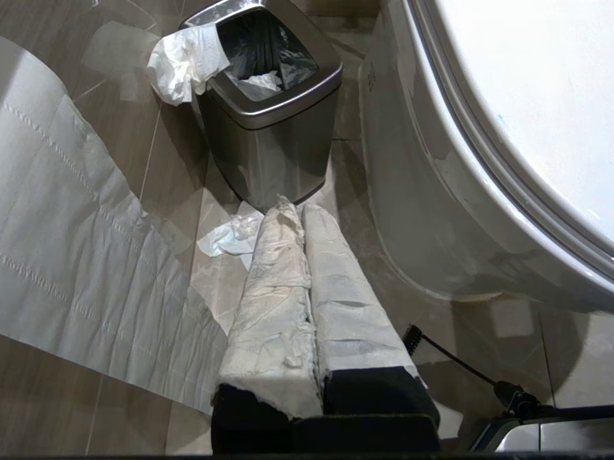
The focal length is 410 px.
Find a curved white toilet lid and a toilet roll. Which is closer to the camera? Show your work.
Curved white toilet lid: at (561, 64), depth ≈ 33.3 cm
Toilet roll: at (4, 240), depth ≈ 14.9 cm
Compare the depths: 14.9 < 33.3
Closer: toilet roll
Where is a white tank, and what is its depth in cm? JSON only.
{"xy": [516, 88], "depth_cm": 32.6}
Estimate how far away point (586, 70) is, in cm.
33.0
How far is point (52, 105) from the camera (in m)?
0.164
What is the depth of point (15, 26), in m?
0.268
